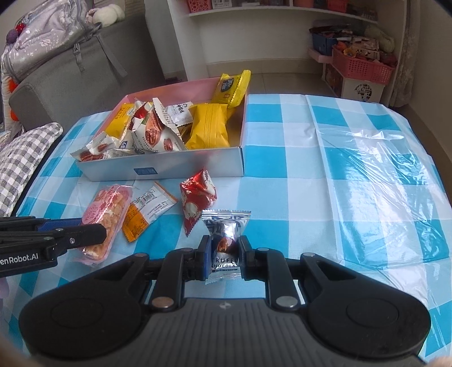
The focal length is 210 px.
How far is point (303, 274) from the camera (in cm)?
8.2
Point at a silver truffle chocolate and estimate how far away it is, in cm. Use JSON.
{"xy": [225, 240], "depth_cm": 13.7}
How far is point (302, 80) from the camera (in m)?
1.03
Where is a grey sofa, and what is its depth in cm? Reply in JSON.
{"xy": [71, 73], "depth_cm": 43.6}
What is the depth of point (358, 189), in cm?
21.5
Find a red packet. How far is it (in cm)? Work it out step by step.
Location: (198, 199)
Edge pixels: (182, 203), (216, 200)
Apparent size = sqrt((216 - 182)^2 + (203 - 200)^2) = 34 px
Actual size ≈ 3.5 cm
Depth = focal length * actual size / apparent size = 210 * 3.5 / 34 = 21.6 cm
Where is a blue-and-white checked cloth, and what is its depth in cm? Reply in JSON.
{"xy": [325, 169], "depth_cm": 23.8}
